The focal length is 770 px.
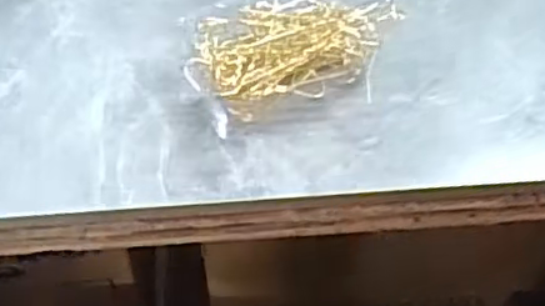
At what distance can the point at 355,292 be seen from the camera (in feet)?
2.987

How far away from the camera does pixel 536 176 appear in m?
0.313

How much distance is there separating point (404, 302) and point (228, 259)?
22.6cm

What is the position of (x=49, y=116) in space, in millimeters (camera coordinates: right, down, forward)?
(-97, -16, 333)

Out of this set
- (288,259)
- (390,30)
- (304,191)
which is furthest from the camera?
(288,259)

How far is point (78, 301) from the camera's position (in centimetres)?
91.9

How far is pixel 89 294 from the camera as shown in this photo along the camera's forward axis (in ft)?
3.037

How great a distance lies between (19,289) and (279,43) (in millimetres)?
674

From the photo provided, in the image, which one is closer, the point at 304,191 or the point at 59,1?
the point at 304,191

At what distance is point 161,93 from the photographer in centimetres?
33.9

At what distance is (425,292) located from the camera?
3.007ft

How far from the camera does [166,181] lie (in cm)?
31.0

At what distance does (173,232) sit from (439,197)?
4.33 inches

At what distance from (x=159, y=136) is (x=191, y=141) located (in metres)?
0.014

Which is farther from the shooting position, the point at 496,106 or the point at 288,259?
the point at 288,259

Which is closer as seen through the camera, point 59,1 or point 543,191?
point 543,191

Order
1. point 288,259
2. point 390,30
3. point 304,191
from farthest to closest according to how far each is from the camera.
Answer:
point 288,259 > point 390,30 > point 304,191

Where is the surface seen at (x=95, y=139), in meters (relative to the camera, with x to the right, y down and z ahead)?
(-0.075, -0.006, 0.325)

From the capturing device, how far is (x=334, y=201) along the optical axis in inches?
12.26

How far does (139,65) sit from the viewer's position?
34.8cm

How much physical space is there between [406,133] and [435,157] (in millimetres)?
17

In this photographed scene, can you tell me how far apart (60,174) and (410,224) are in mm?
146

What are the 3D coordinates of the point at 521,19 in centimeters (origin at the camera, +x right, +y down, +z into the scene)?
(12.0, -6.4, 36.7)
